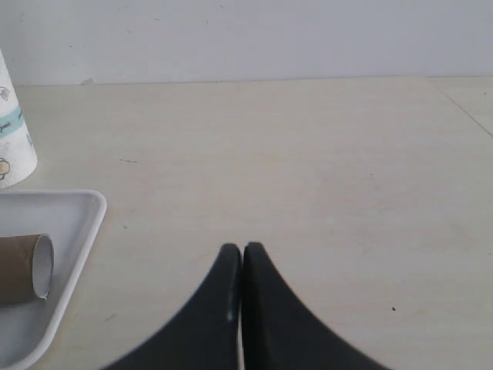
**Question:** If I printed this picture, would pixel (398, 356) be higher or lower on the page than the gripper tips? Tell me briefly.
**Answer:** Pixel (398, 356) is lower in the picture.

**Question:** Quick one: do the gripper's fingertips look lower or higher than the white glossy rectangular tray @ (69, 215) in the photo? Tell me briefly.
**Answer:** The gripper's fingertips are lower in the photo.

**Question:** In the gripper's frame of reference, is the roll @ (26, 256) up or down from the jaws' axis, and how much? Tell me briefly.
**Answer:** You'd move 0.080 m down.

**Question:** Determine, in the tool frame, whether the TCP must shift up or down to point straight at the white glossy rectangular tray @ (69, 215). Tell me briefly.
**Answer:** Move down.

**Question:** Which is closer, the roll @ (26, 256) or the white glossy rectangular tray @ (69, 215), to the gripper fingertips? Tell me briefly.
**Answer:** The closer one is the roll.

